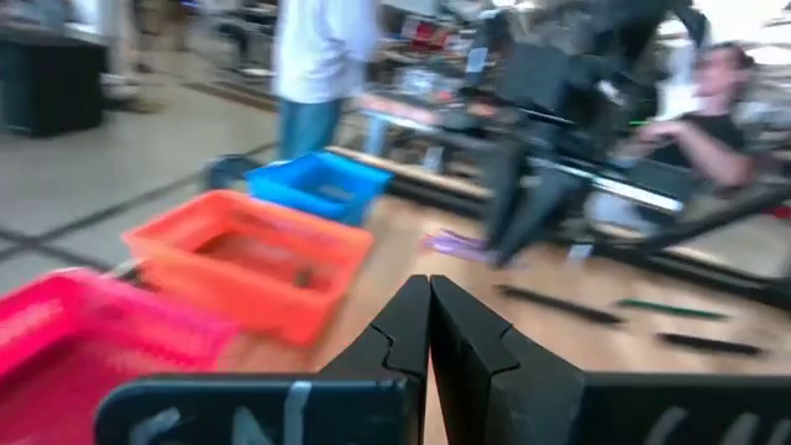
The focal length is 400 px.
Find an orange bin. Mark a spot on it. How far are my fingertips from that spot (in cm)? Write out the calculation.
Where the fingertips would meet: at (435, 296), depth ≈ 11.0 cm
Orange bin: at (245, 257), depth ≈ 37.3 cm
Ahead = object depth - fingertip depth = 37.3 - 11.0 = 26.3 cm
Right of the fingertips ≈ -15.3 cm
Down from the fingertips ≈ 1.1 cm
Total distance = √(ahead² + right² + down²) = √(26.3² + (-15.3)² + 1.1²) = 30.4 cm
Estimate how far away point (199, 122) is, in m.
3.471
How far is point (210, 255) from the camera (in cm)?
36.2
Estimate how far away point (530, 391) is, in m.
0.048
